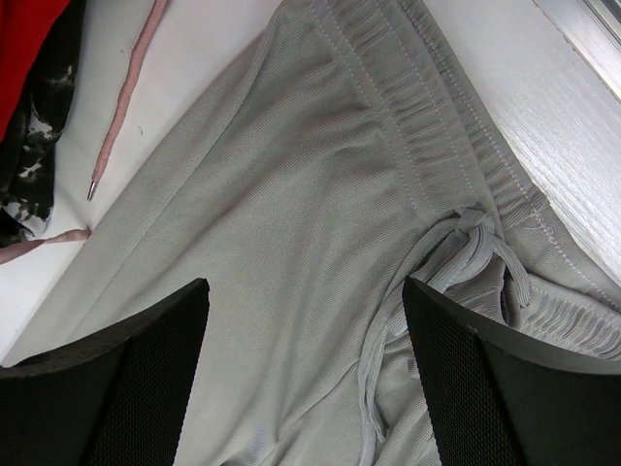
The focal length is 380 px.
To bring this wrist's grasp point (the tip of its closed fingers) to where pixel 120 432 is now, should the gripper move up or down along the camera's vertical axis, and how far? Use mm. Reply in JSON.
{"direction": "down", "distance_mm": 21}

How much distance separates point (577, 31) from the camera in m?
0.153

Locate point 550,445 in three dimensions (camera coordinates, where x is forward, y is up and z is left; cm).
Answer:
(6.3, -3.5, -4.0)

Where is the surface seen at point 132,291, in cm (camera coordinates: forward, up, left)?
(27.2, -4.2, 12.7)

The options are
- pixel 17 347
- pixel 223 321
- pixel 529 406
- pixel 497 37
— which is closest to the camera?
pixel 529 406

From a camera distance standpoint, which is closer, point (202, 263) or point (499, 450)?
point (499, 450)

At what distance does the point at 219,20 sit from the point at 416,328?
0.173 m

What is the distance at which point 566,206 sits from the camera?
0.578 feet

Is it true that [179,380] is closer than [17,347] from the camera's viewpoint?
Yes

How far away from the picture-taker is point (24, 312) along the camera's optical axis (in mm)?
320

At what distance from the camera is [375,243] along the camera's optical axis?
203 mm

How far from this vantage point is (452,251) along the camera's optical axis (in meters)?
0.183

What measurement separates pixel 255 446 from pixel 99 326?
0.154 meters

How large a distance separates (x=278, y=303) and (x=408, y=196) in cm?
10.5

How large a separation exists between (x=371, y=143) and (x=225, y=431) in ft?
0.815

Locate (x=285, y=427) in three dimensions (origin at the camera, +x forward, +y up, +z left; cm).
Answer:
(27.4, -14.1, 1.7)

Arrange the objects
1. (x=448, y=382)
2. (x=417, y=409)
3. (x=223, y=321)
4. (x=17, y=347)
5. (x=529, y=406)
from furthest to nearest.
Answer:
(x=17, y=347) > (x=223, y=321) > (x=417, y=409) > (x=448, y=382) > (x=529, y=406)

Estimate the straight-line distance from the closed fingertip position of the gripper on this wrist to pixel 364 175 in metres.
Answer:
0.072

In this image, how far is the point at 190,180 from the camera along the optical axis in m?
0.227

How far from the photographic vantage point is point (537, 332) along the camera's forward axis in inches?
7.29

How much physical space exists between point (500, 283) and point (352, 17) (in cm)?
13.7

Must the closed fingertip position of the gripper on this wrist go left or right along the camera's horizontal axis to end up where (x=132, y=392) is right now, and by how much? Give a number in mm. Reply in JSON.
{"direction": "left", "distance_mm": 37}

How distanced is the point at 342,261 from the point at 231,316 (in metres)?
0.091

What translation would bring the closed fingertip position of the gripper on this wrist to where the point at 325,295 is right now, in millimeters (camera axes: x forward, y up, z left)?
(76, -16, -12)

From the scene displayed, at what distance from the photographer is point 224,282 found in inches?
9.64

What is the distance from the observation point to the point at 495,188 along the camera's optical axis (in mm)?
176

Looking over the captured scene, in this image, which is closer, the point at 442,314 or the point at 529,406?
the point at 529,406
